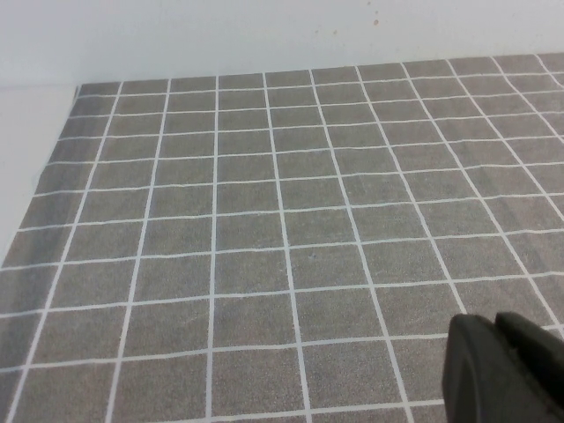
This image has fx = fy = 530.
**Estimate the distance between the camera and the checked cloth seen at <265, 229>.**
Around 39.2 cm.

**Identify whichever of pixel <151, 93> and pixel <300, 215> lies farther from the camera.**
It would be pixel <151, 93>.

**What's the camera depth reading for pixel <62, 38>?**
About 55.2 cm from the camera.

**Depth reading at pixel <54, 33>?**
54.9 cm.

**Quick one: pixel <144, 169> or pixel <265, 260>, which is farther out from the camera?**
Pixel <144, 169>, I'd say.

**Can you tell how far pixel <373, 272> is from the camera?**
Maybe 35.5 cm.

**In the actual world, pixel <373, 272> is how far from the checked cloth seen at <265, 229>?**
Roughly 8.6 cm.

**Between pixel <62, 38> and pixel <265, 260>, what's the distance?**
Just about 35.6 cm.

